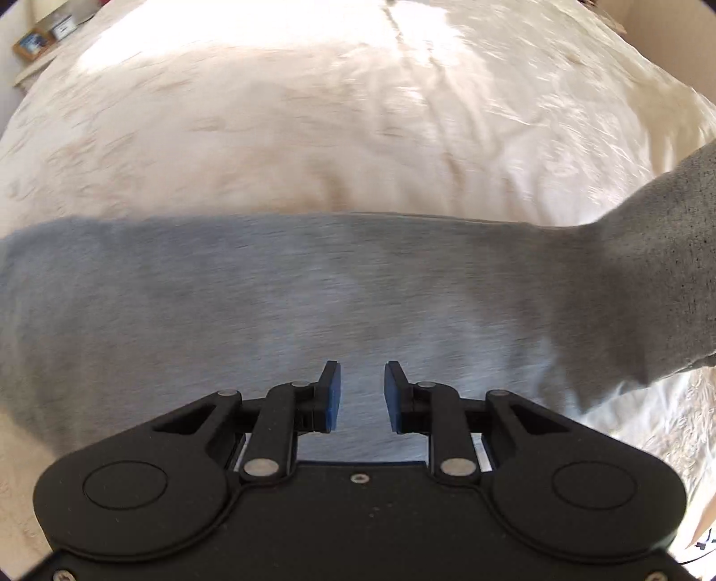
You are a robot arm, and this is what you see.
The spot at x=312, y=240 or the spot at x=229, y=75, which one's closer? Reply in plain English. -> the spot at x=312, y=240
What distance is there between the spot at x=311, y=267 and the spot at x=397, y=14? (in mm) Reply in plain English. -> Estimated: 517 millimeters.
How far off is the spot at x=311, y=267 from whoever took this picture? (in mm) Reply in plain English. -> Approximately 247 millimeters.
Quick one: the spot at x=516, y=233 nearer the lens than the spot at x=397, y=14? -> Yes
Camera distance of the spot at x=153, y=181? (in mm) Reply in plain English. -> It's 255 millimeters away.
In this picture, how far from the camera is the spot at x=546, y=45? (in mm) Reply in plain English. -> Its depth is about 511 millimeters.
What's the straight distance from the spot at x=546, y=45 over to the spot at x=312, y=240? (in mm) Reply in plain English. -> 731 millimeters or so.
